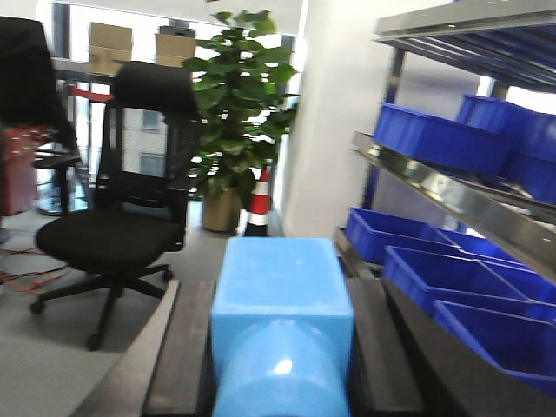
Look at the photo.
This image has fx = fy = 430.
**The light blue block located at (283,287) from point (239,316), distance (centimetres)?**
1.2cm

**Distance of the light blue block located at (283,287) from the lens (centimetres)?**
9.3cm

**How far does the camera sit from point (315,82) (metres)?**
2.206m

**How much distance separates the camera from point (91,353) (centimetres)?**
160.1cm

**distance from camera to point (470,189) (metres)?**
1.203m

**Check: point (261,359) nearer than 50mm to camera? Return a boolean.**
false

